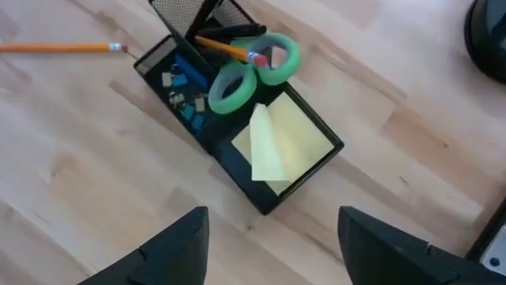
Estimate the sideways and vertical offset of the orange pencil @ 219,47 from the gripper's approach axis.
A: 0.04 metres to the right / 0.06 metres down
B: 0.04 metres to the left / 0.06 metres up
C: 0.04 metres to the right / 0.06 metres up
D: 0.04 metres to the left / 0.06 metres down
B
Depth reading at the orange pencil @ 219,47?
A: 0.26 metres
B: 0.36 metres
A
